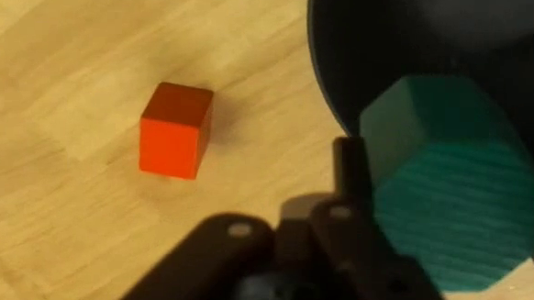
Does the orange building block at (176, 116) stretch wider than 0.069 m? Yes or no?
No.

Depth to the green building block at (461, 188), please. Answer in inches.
~5.5 in.

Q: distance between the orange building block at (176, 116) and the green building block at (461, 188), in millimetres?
~200 mm.

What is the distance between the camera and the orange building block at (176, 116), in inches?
~12.4 in.

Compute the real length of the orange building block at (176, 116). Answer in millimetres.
~44 mm.

